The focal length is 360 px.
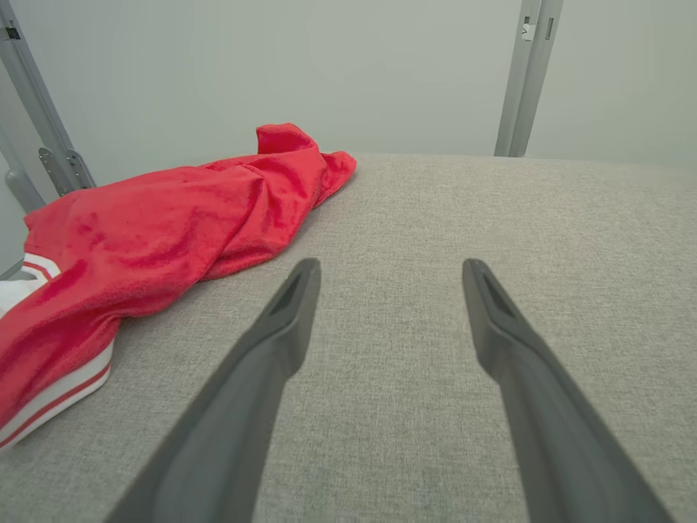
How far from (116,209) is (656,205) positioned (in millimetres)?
454

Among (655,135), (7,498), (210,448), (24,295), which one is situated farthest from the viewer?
(655,135)

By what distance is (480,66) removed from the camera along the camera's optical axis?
63.0cm

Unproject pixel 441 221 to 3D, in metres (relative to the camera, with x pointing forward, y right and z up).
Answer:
(0.298, 0.081, 0.035)

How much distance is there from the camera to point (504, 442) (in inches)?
6.48

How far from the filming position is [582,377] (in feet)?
0.597

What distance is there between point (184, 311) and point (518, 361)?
0.222 meters

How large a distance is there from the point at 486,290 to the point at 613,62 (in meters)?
0.778

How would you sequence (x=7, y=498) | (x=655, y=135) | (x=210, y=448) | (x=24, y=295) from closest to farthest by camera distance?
1. (x=210, y=448)
2. (x=7, y=498)
3. (x=24, y=295)
4. (x=655, y=135)

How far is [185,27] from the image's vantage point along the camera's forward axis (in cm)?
66.7

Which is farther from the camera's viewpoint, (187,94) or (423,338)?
(187,94)

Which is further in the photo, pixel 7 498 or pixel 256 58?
pixel 256 58

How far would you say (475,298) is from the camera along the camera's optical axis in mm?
89

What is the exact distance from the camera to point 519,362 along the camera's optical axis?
69 millimetres

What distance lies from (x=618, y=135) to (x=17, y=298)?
92.5cm

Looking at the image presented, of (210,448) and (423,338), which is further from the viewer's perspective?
(423,338)

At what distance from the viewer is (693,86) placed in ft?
1.920

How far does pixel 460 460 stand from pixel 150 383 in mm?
168

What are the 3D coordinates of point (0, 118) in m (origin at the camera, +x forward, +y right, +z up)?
(0.727, -0.703, 0.289)

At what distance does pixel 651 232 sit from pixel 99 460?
400mm

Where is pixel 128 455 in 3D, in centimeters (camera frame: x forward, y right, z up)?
(17.7, -10.5, -9.3)

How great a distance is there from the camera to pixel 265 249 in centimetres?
26.6

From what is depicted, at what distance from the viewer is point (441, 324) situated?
21.5 centimetres
